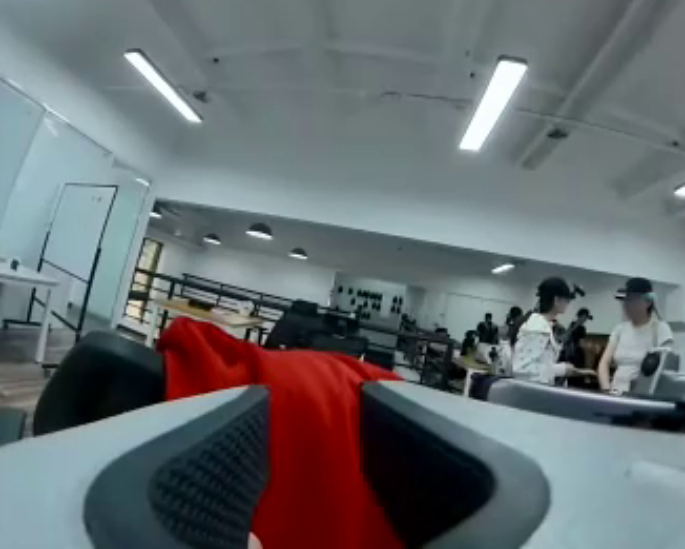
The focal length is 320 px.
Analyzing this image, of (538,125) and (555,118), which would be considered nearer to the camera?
(555,118)

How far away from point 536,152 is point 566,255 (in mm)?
1461

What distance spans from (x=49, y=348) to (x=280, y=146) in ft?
13.092

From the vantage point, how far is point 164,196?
451.9 cm

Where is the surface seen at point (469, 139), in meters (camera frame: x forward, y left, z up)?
(2.746, -1.227, 1.243)

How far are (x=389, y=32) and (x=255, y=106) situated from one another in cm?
234.3

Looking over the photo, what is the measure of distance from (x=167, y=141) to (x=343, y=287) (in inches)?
152.59

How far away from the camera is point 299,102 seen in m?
3.938

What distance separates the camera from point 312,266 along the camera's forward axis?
5.443 m

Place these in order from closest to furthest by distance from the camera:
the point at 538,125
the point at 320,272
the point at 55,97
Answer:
1. the point at 55,97
2. the point at 538,125
3. the point at 320,272

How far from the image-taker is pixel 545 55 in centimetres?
238.7

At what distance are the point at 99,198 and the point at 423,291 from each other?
494.3 centimetres

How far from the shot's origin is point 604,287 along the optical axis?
479.3 cm

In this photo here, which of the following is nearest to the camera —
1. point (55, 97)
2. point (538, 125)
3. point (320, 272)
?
point (55, 97)

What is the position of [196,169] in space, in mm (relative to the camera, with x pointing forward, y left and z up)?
(4504, 2310, 1638)

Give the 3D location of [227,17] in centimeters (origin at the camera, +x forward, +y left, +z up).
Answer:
(260.2, 119.9, 273.9)

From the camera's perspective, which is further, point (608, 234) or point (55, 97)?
point (608, 234)

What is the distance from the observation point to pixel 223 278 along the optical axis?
218.70 inches

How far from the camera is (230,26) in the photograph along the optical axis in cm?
272.3

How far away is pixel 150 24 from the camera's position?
2.403m

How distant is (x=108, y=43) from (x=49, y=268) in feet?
9.427

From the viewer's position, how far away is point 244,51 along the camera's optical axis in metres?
3.105
